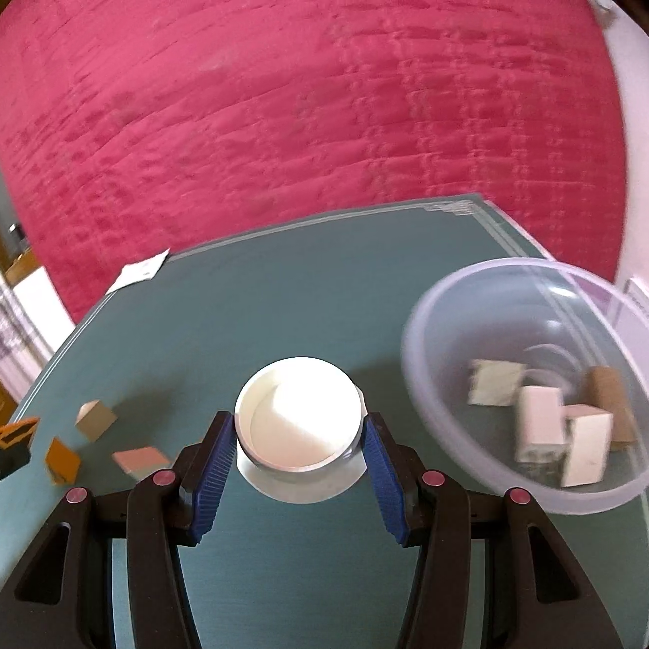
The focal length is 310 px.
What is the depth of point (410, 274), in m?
0.311
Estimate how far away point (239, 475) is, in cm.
19.0
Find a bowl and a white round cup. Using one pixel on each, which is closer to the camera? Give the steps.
Bowl: pixel (555, 318), depth ≈ 19.9 cm
White round cup: pixel (300, 413), depth ≈ 11.5 cm
Compare the depths: 11.5 < 19.9
Closer: white round cup
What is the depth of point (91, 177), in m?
0.553
